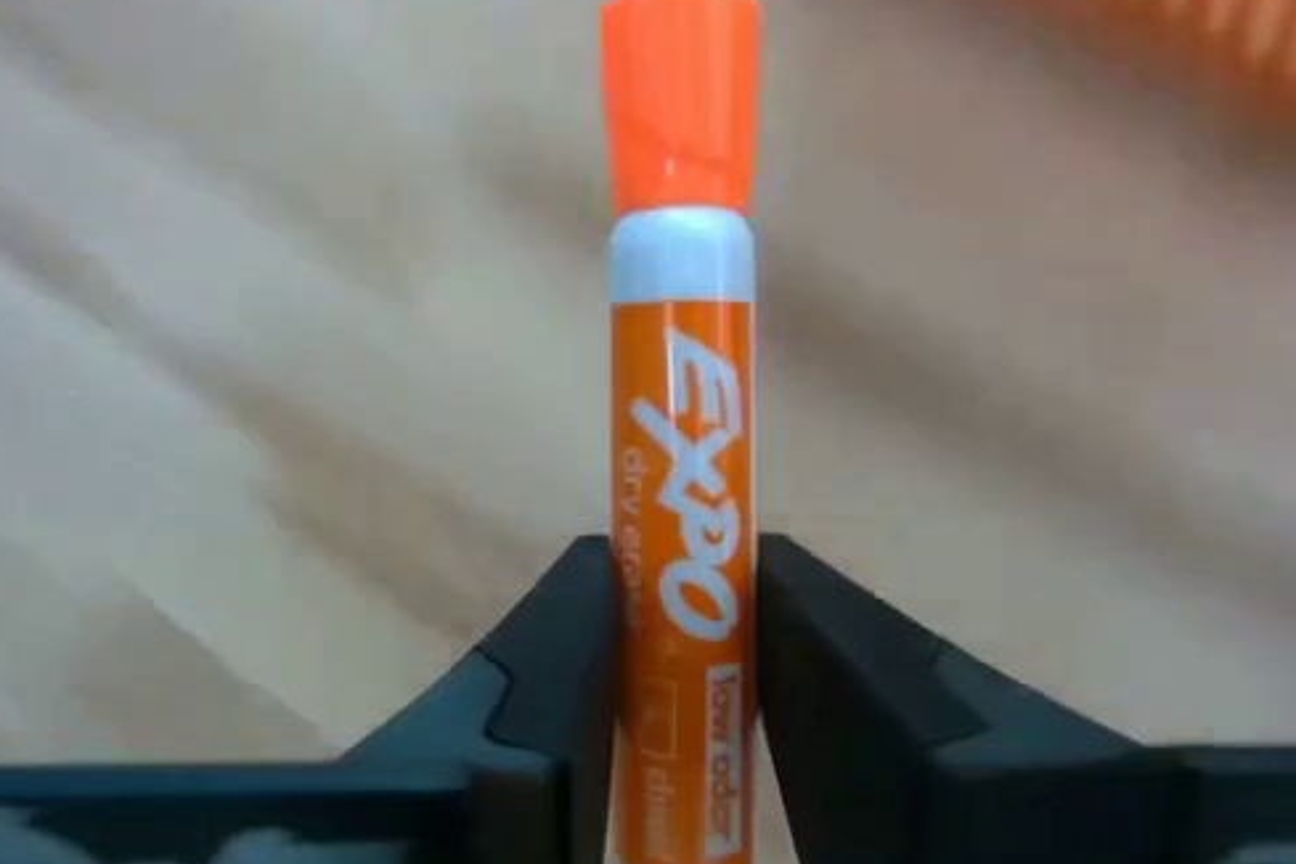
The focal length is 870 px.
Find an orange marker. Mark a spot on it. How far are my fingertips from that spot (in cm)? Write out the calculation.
Where the fingertips would meet: at (698, 581), depth ≈ 10.9 cm
Orange marker: at (682, 25), depth ≈ 9.3 cm
Ahead = object depth - fingertip depth = 9.3 - 10.9 = -1.6 cm
Right of the fingertips ≈ -0.3 cm
Down from the fingertips ≈ -6.3 cm
Total distance = √(ahead² + right² + down²) = √((-1.6)² + (-0.3)² + (-6.3)²) = 6.5 cm
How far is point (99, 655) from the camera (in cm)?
18.6
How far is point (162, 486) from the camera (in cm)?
18.6
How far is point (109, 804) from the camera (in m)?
0.034
